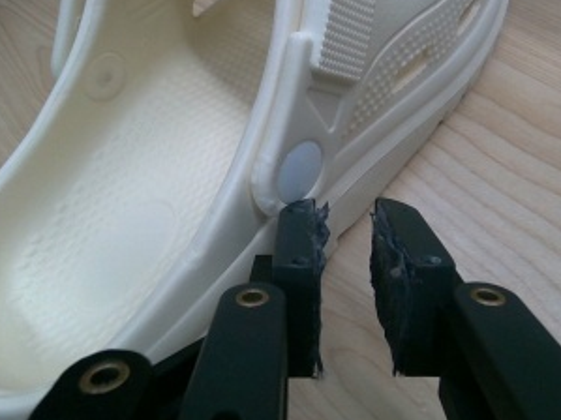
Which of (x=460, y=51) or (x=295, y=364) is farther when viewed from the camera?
(x=460, y=51)

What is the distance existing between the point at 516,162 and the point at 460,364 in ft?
0.34

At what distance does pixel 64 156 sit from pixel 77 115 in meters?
0.02

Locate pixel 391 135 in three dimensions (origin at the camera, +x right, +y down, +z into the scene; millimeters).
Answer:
(36, -24, 129)

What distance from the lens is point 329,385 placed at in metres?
0.13

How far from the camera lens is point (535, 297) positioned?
0.12 meters

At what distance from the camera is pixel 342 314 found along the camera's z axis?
0.442 feet

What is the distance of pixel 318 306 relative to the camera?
0.07 m

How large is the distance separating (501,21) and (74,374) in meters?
0.19

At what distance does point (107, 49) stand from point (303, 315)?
14.8 centimetres

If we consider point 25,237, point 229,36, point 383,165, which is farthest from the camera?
point 229,36

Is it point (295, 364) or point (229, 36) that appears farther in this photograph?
point (229, 36)

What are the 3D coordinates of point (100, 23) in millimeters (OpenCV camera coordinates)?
(-68, -71, 161)

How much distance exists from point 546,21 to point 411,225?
14.2 centimetres

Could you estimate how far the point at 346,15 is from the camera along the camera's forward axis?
85 millimetres

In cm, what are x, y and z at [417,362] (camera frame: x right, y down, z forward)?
(2.6, 2.9, 7.5)

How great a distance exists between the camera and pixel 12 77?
230 mm

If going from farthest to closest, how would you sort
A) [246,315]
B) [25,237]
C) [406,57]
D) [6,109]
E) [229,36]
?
1. [6,109]
2. [229,36]
3. [25,237]
4. [406,57]
5. [246,315]

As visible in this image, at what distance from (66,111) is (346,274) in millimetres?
129

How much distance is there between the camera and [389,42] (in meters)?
0.10

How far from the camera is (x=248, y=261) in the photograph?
97 millimetres

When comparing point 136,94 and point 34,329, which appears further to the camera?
point 136,94

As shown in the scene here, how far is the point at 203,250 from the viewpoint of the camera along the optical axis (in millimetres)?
90
